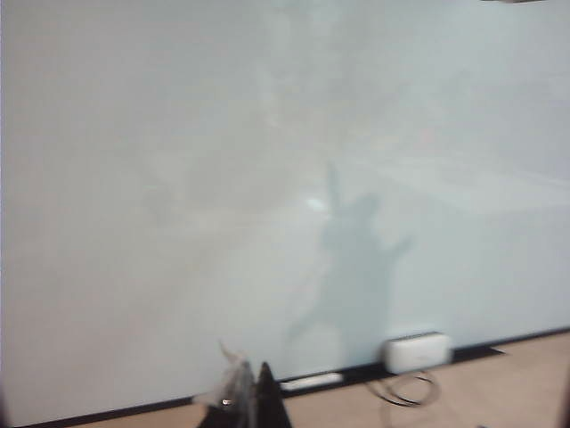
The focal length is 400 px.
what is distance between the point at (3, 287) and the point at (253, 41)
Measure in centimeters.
47.2 centimeters
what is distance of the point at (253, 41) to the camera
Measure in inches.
21.1 inches
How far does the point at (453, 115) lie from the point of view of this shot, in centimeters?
66.0 centimeters
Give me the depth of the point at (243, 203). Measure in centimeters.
60.5 centimeters
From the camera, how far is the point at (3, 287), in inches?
21.6 inches
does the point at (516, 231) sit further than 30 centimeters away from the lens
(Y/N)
Y
